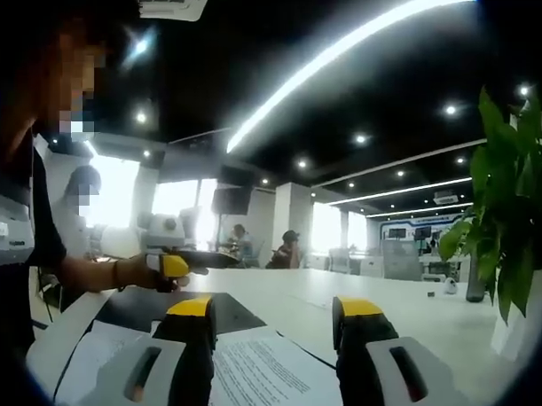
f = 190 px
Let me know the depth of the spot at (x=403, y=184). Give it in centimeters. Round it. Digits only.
427
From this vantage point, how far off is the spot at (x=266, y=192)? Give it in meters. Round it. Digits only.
5.61
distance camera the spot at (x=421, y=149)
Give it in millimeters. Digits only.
2708
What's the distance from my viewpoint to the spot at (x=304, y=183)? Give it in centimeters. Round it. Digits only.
500
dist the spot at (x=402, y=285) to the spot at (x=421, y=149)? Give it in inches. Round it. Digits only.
140
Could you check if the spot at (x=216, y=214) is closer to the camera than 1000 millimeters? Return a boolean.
false
